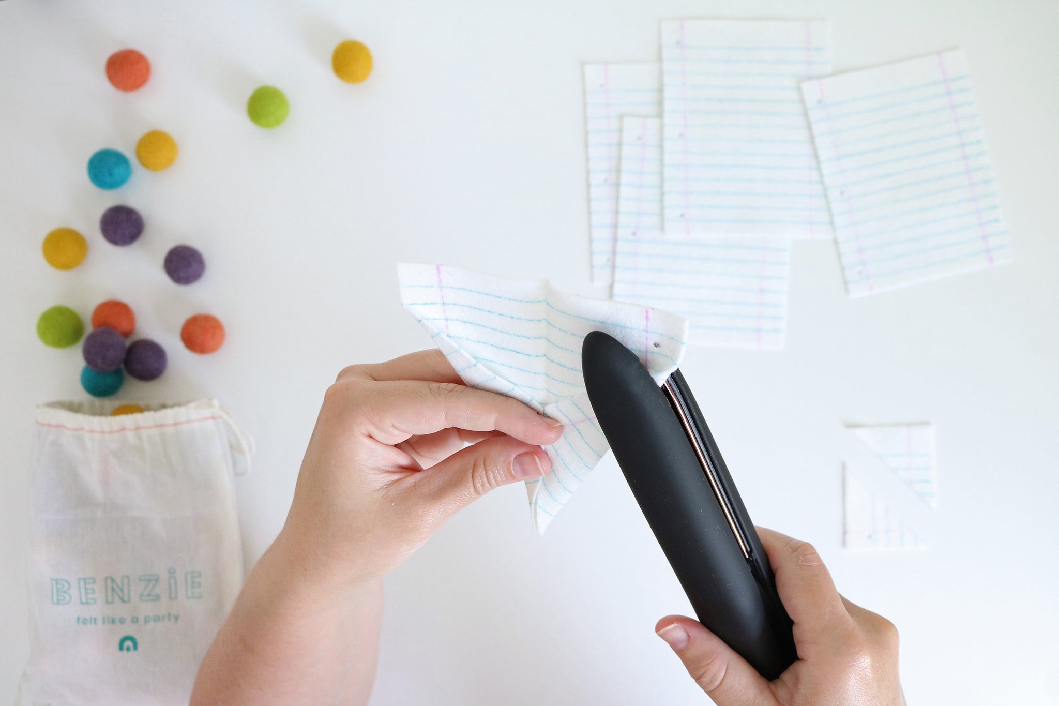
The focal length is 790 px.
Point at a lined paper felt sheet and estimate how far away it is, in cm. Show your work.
Location: (537, 355)
Edges: (404, 264), (607, 446)
Size in pixels = sqrt((607 - 404)^2 + (446 - 264)^2) = 273 px
Real size ≈ 12.0 cm
Distance from the camera = focal length * real size / size in pixels = 790 * 12.0 / 273 = 34.7 cm
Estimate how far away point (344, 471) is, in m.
0.40
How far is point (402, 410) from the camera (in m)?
0.38
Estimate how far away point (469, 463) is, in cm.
39.5
